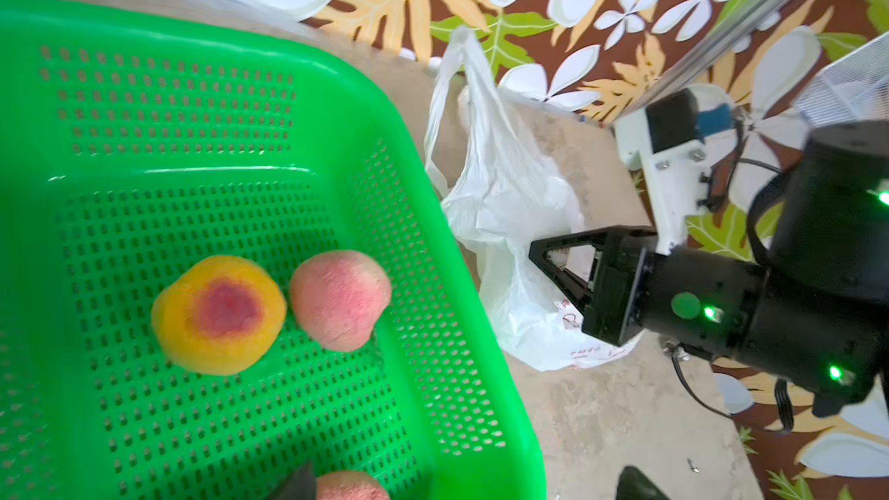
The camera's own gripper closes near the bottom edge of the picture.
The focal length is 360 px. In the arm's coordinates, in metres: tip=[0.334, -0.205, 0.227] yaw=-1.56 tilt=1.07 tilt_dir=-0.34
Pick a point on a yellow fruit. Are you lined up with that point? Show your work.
Yellow fruit: pixel (218, 312)
Spot straight below the gripper: (332, 491)
Gap right in the picture ≈ -0.080 m
Gap up in the picture ≈ 0.084 m
Picture right, in the arm's axes = (cos(yaw), sin(yaw)) = (cos(-1.56), sin(-1.56)) = (0.011, -1.000)
Picture up, in the arm's axes = (-sin(yaw), cos(yaw)) = (1.000, 0.011)
Move = gap right × picture right + gap up × picture up = -0.080 × (0.011, -1.000) + 0.084 × (1.000, 0.011) = (0.083, 0.081) m
New position = tip + move = (0.334, -0.205) + (0.083, 0.081) = (0.417, -0.124) m
Distance to move = √(0.083² + 0.081²) = 0.116 m
Lined up (within 0.02 m)? 0.116 ≥ 0.02, so no
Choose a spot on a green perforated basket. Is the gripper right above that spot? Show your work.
Green perforated basket: pixel (161, 143)
Spot straight below the gripper: (332, 491)
Gap right in the picture ≈ -0.149 m
Gap up in the picture ≈ 0.205 m
Picture right, in the arm's axes = (cos(yaw), sin(yaw)) = (cos(-1.56), sin(-1.56)) = (0.011, -1.000)
Picture up, in the arm's axes = (-sin(yaw), cos(yaw)) = (1.000, 0.011)
Move = gap right × picture right + gap up × picture up = -0.149 × (0.011, -1.000) + 0.205 × (1.000, 0.011) = (0.203, 0.151) m
New position = tip + move = (0.334, -0.205) + (0.203, 0.151) = (0.537, -0.054) m
Distance to move = √(0.203² + 0.151²) = 0.253 m
Lined up (within 0.02 m)? 0.253 ≥ 0.02, so no
